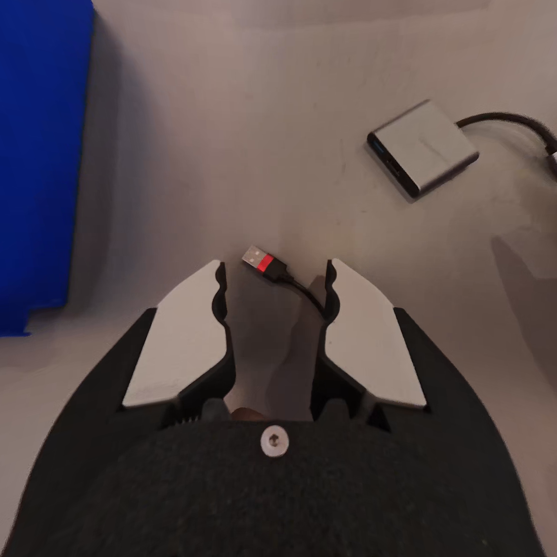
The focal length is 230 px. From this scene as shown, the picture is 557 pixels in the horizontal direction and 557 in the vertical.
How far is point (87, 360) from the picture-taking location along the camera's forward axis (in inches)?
5.89

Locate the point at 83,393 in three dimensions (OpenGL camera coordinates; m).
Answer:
(-0.051, -0.030, -0.062)

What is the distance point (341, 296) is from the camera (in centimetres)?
9.6

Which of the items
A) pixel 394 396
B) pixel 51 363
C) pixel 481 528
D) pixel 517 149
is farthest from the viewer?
pixel 517 149

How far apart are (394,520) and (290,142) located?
20.0 centimetres

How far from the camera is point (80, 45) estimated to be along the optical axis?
0.184 m

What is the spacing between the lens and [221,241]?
0.163 metres

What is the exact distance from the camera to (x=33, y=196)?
13.5 centimetres

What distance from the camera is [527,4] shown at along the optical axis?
0.649 ft

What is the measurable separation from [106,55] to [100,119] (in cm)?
6.3

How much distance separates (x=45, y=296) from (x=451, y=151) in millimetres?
275

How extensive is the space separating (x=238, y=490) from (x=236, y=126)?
0.210 m

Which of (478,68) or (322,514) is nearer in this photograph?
(322,514)

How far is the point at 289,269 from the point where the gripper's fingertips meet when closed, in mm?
18

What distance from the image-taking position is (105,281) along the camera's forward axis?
0.523 ft

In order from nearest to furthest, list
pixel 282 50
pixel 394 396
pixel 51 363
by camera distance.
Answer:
pixel 394 396 → pixel 51 363 → pixel 282 50

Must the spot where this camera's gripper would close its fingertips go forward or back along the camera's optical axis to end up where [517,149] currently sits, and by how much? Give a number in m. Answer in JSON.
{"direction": "forward", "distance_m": 0.029}

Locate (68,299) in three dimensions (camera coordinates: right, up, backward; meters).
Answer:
(-0.141, -0.014, -0.157)

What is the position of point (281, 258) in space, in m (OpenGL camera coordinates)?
(0.002, 0.014, -0.160)

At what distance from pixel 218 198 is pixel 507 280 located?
20.4 cm

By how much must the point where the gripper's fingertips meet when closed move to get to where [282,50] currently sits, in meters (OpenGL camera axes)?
(0.004, 0.180, -0.051)

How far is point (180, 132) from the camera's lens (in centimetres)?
18.1

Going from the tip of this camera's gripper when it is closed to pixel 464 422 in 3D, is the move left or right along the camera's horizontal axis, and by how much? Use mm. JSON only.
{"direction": "right", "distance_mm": 46}

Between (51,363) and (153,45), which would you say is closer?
(51,363)

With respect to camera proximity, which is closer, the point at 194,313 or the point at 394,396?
the point at 394,396

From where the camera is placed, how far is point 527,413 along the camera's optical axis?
0.454 ft

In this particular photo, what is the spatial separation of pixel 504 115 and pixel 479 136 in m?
0.016
